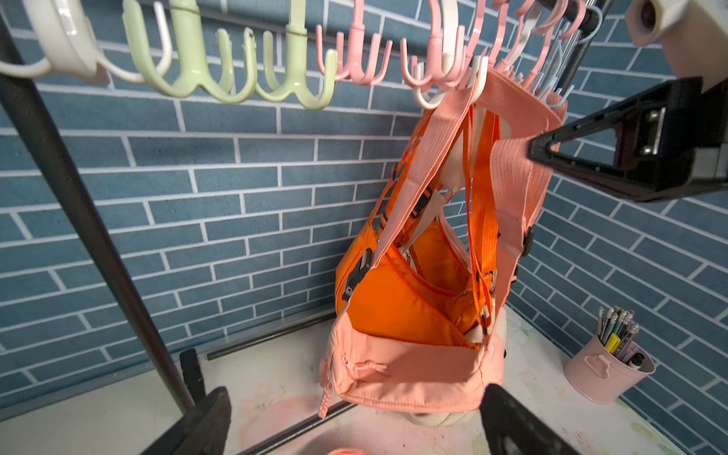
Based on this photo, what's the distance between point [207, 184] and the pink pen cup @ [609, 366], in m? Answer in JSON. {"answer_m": 0.807}
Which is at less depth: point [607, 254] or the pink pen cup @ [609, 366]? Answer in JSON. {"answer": "pink pen cup @ [609, 366]"}
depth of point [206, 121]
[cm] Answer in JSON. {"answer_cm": 34.4}
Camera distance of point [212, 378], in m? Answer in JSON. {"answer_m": 0.456}
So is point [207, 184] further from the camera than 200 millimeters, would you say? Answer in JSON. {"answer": true}
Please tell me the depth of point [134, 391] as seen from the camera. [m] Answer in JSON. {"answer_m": 0.422}
